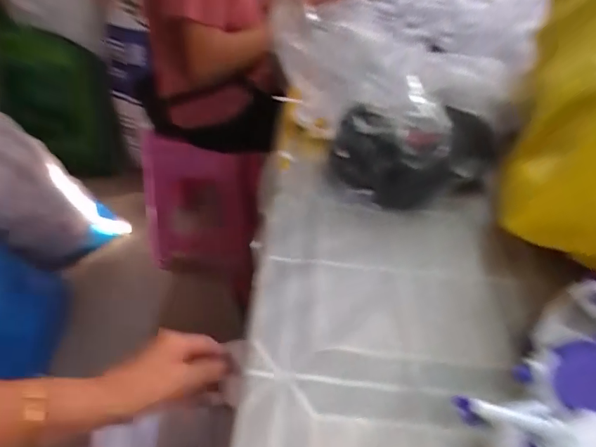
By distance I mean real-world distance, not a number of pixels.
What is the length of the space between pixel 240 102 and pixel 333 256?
603 millimetres

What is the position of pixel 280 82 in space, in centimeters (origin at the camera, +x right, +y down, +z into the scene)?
(-3.9, -30.9, 90.3)

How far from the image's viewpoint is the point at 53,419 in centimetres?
34.4

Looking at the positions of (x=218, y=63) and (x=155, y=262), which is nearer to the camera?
(x=218, y=63)

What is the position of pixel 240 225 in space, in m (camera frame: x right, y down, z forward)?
(-0.162, 0.005, 1.164)

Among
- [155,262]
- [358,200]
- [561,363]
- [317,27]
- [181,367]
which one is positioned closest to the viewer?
[561,363]

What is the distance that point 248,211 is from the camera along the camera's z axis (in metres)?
1.12

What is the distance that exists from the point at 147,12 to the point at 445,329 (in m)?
0.81

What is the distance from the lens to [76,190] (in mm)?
1159

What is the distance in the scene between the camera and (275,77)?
0.88 meters

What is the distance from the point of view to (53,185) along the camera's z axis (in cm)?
108.0

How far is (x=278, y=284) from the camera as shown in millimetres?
398

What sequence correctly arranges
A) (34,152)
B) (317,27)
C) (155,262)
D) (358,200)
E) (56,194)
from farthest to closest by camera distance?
1. (155,262)
2. (56,194)
3. (34,152)
4. (358,200)
5. (317,27)

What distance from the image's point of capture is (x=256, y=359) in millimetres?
351

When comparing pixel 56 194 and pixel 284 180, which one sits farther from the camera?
pixel 56 194

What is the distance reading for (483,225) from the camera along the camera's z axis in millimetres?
501

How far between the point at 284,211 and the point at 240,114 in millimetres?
560

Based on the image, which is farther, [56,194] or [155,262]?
[155,262]

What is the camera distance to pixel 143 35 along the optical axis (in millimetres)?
959

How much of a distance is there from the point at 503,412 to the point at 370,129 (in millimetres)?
315

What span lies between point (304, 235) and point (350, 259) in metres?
0.06

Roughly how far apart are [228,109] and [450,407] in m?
0.81

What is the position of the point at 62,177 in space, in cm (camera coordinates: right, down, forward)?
(-62.9, -12.3, 110.1)
